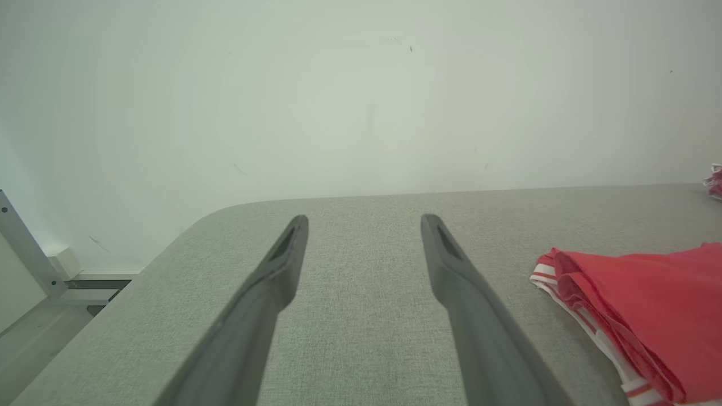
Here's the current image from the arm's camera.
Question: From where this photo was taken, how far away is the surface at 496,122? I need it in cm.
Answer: 60.9 centimetres

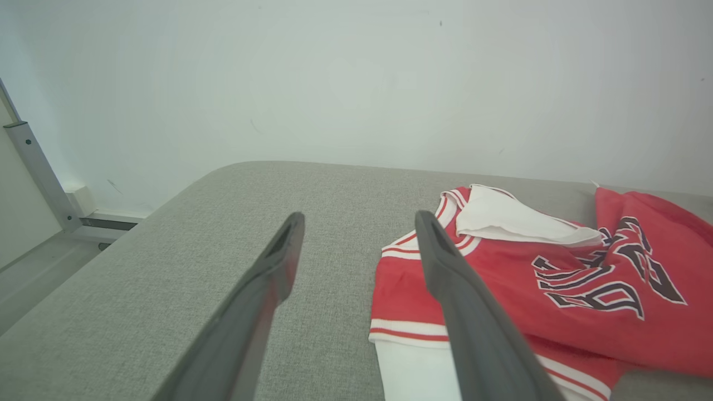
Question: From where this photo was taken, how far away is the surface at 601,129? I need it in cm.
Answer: 57.8 centimetres

